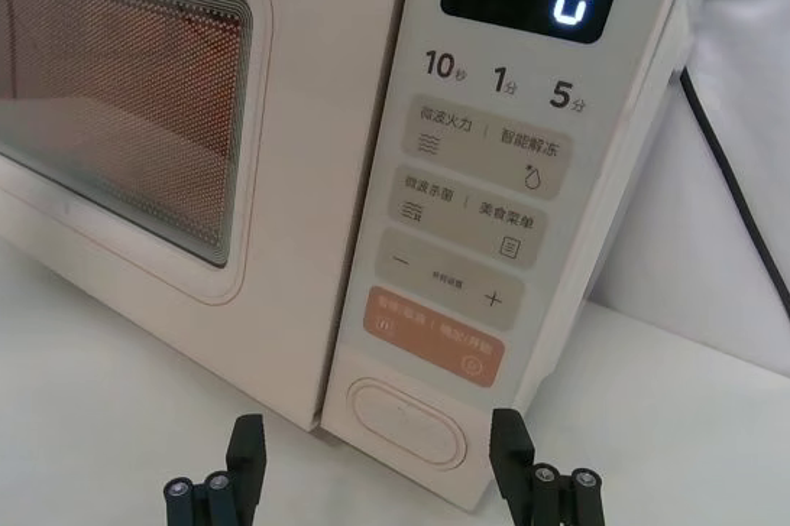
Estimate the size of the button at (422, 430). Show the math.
Actual size ~ 5.7 cm
Edge pixels: (349, 392), (464, 453)
Size in the image = sqrt((464 - 349)**2 + (453 - 392)**2) = 130 px
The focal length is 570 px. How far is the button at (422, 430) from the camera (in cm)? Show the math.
Distance = focal length * actual size / size in the image = 570 * 5.7 / 130 = 25.0 cm
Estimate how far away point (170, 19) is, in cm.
25.9
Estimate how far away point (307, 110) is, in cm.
22.9
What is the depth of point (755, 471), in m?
0.325
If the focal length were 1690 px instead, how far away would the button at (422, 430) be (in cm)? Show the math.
Distance = focal length * actual size / size in the image = 1690 * 5.7 / 130 = 74.1 cm
